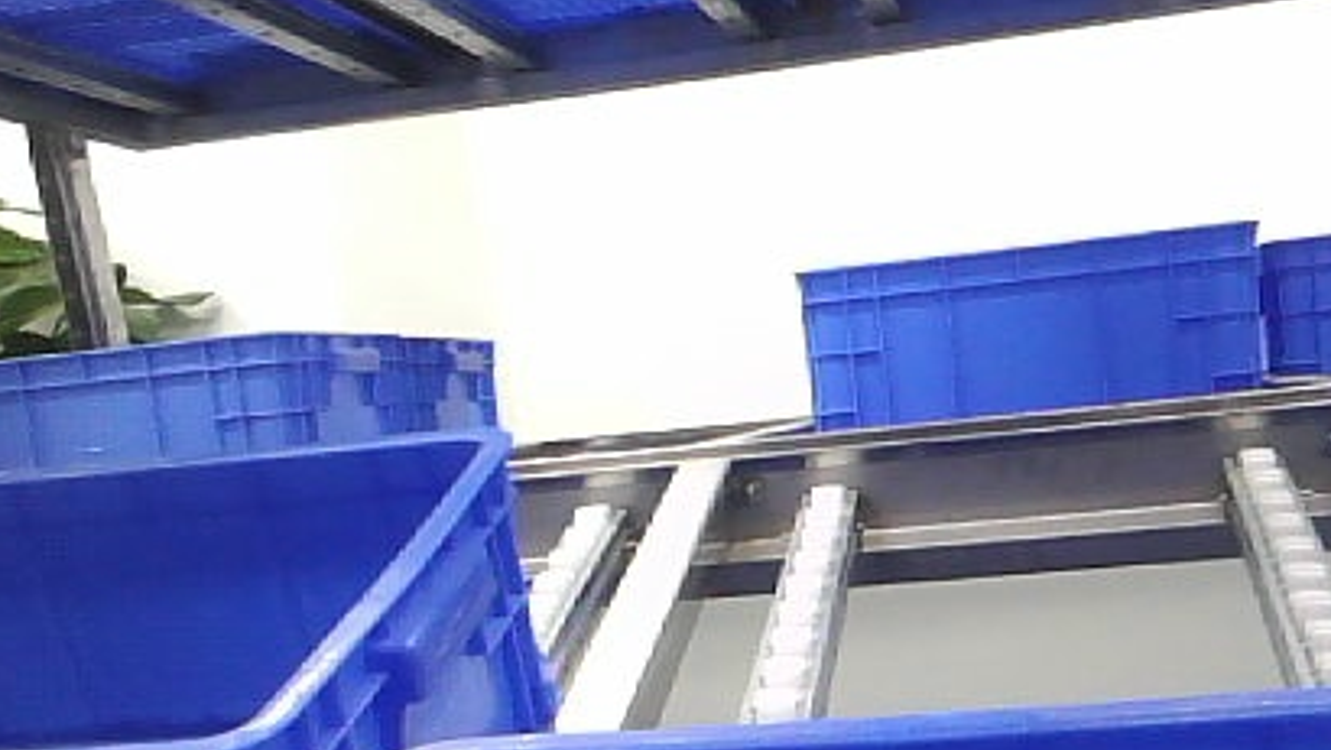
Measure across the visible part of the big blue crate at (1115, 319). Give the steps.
True size ≈ 42.4 cm
Edges: (808, 355), (1256, 303)
Size in pixels = √((1256 − 808)² + (355 − 303)²) = 451 px
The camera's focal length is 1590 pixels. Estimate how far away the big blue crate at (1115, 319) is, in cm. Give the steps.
Distance from the camera = focal length × true size / size in pixels = 1590 × 42.4 / 451 = 149.5 cm
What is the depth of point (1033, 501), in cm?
117.2
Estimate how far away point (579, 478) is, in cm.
121.2
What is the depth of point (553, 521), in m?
1.210
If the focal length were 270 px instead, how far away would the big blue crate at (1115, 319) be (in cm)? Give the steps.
Distance from the camera = focal length × true size / size in pixels = 270 × 42.4 / 451 = 25.4 cm
